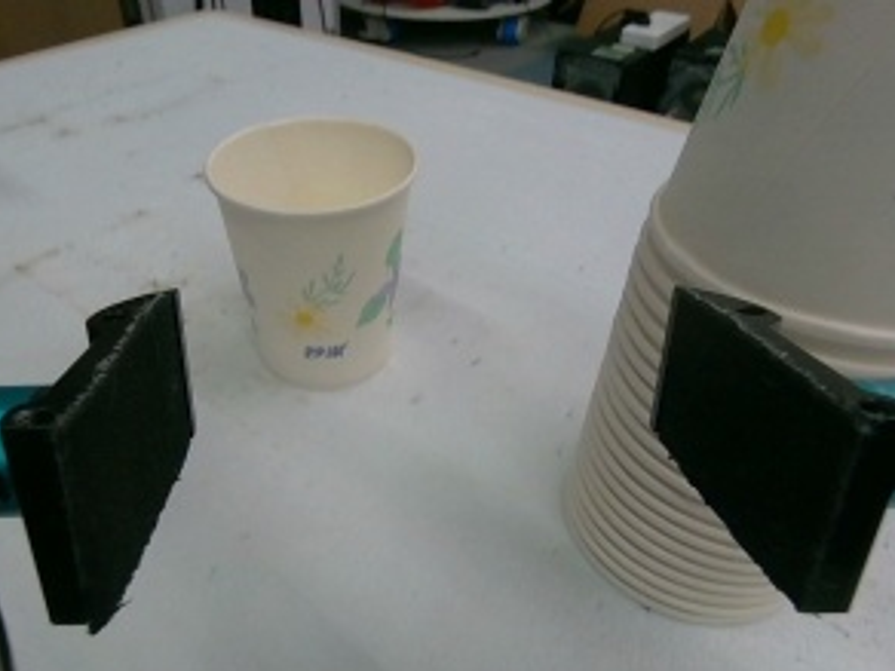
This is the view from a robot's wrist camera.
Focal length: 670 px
Give your best guess for how wide the flower-printed outer cup at <311, 176> is.
Around 0.055 metres across.
What would the flower-printed outer cup at <311, 176> measure tip to tip?
Probably 0.099 metres.
